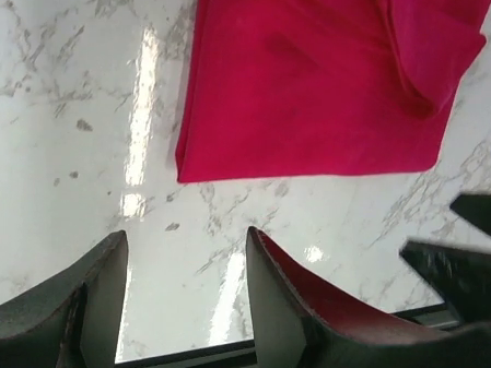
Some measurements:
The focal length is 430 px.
Q: Gripper needs to go left or right to reach the red cloth at (x=338, y=37)? Reply in plain English.
A: right
Q: Quick check: fingertips to the red cloth at (x=338, y=37), along the approach axis, how far? Reply in plain English.
A: It's 165 millimeters.
